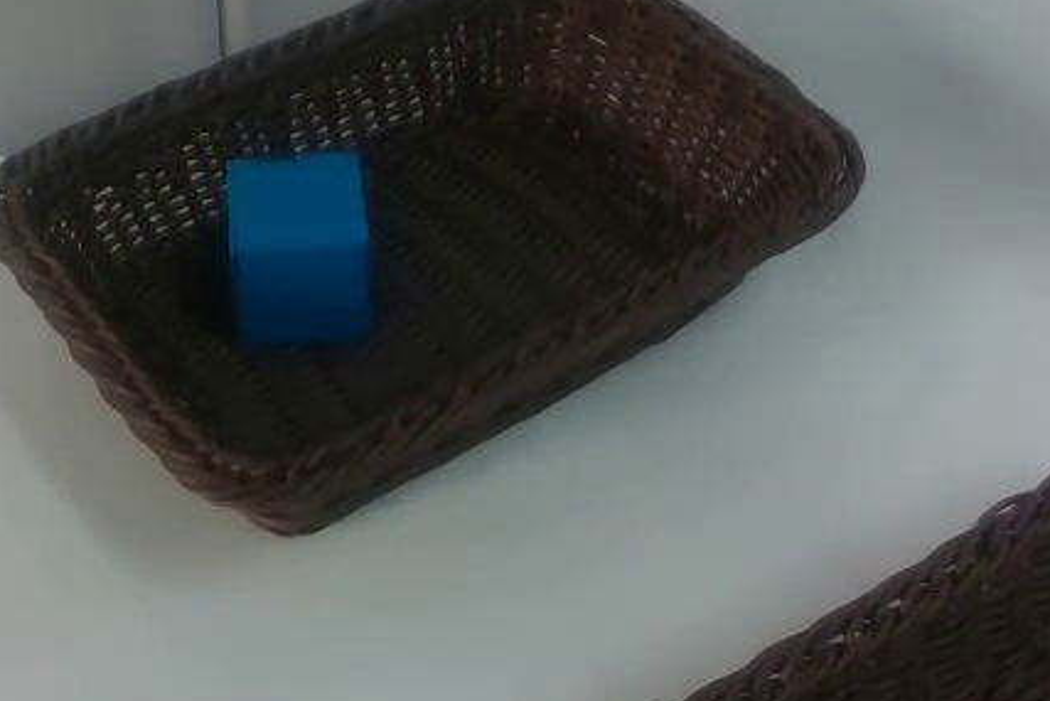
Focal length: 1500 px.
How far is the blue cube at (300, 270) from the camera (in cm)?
55.3
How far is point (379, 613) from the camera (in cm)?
52.4
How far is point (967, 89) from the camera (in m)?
0.691
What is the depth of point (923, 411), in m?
0.577
